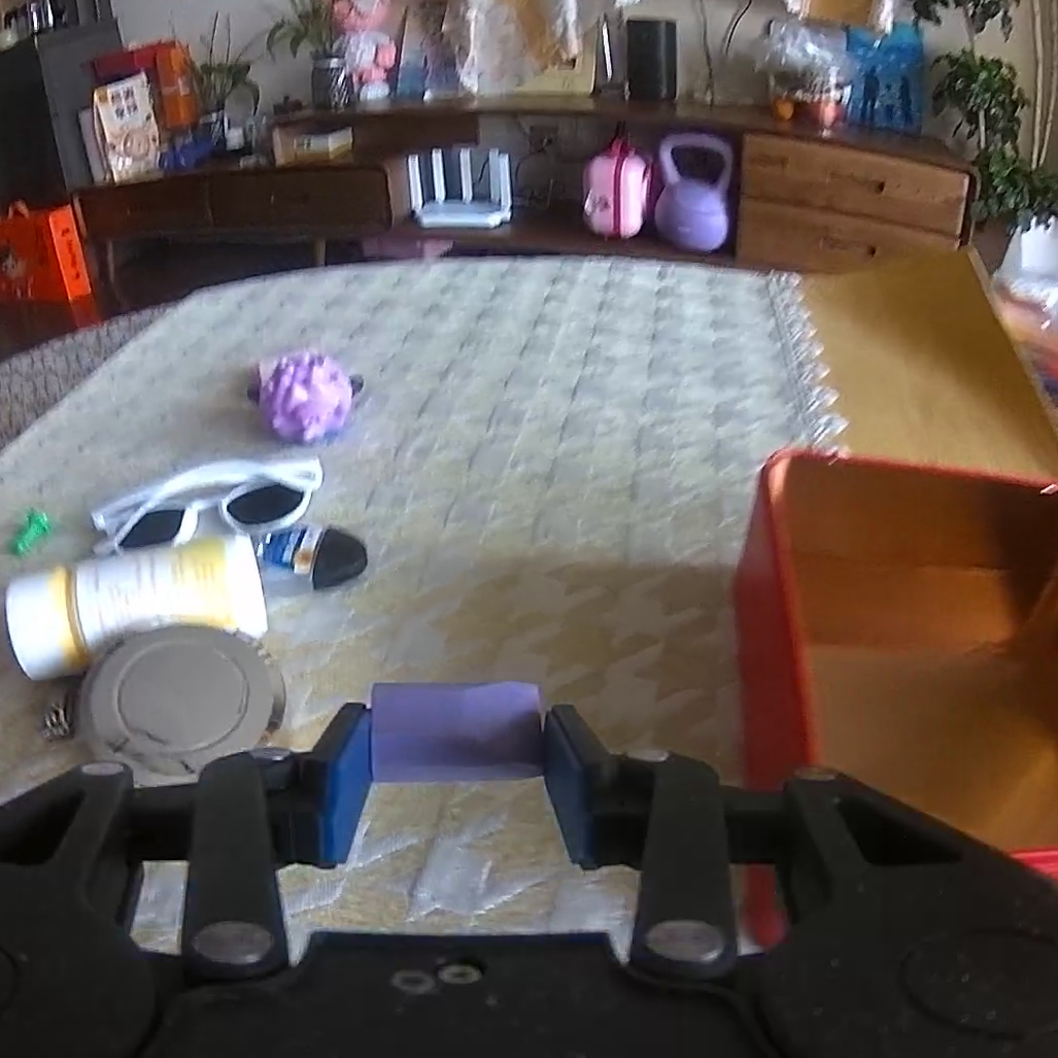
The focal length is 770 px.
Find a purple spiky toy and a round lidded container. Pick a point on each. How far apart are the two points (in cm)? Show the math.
Purple spiky toy: pixel (306, 397), depth ≈ 41.2 cm
Round lidded container: pixel (182, 706), depth ≈ 25.0 cm
Difference in the image plane ≈ 13.7 cm
Depth difference = 41.2 - 25.0 = 16.2 cm
Total distance = √(difference in the image plane² + depth difference²) = √(13.7² + 16.2²) = 21.2 cm
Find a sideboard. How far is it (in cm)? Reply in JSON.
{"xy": [531, 180], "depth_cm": 189.6}
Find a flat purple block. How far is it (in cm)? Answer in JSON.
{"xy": [455, 731], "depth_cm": 13.5}
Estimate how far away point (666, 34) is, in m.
1.49
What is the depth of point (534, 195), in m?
1.91
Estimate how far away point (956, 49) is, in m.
1.20
